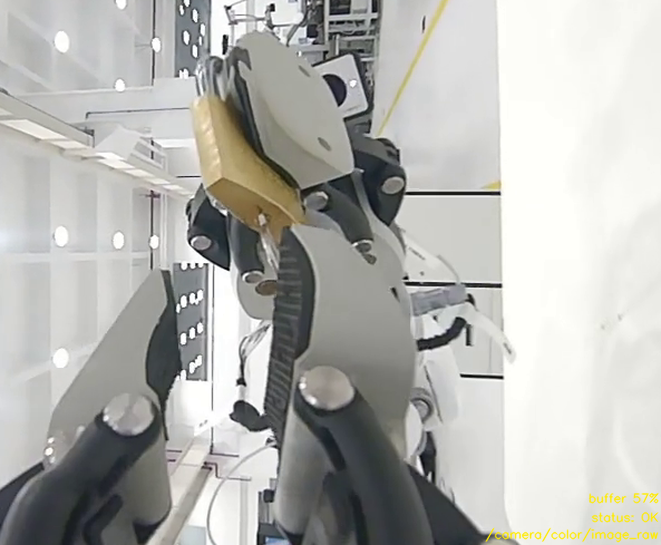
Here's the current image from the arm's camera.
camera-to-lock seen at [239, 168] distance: 154 mm
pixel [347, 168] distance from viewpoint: 181 mm
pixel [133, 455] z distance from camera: 76 mm
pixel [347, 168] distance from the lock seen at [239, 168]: 41 mm
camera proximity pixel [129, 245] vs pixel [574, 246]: pixel [574, 246]
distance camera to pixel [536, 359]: 546 mm
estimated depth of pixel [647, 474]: 378 mm
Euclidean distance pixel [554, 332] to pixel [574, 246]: 80 mm
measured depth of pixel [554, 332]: 511 mm
